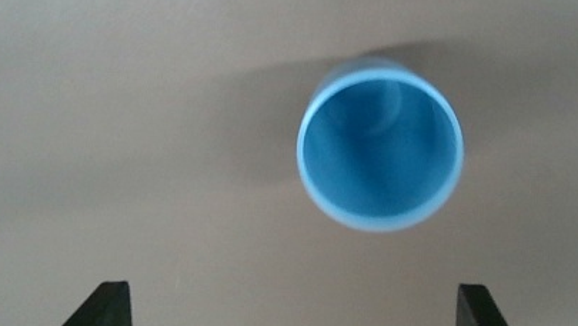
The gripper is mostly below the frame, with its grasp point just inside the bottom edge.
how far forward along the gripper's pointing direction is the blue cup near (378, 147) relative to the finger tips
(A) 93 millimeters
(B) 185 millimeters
(B) 185 millimeters
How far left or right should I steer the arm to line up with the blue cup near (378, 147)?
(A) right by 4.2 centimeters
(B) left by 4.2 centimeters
(A) right by 4.2 centimeters
